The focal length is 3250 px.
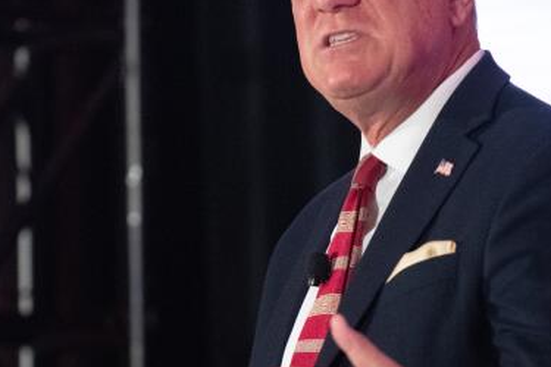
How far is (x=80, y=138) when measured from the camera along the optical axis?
841 centimetres

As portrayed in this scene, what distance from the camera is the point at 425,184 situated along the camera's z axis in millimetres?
3356

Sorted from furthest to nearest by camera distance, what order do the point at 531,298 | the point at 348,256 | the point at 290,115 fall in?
1. the point at 290,115
2. the point at 348,256
3. the point at 531,298

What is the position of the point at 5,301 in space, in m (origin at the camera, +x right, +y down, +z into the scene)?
(-0.75, 0.33, 9.00)

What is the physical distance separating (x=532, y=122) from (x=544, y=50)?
3.29 m

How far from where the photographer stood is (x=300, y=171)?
7.93m

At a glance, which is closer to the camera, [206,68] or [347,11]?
[347,11]

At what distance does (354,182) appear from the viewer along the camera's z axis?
3681mm

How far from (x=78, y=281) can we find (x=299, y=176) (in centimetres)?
130

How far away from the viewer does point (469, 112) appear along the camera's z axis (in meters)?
3.48

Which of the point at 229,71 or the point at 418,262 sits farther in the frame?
the point at 229,71

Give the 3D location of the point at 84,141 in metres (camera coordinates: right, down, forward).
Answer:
(-0.53, -0.12, 8.93)

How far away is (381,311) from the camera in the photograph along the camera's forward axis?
129 inches

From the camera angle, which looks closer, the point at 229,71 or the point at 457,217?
the point at 457,217

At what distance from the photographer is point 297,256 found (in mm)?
3975

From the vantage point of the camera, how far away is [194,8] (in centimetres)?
836

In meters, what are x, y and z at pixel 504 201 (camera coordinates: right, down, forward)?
(0.22, 0.02, 3.13)

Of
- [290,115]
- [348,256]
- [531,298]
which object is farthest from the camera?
[290,115]

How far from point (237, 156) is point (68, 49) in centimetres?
54

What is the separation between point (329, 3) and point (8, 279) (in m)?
5.49

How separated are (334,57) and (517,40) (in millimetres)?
3050

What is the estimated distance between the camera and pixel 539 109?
3.36m

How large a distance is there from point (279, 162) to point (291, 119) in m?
0.11
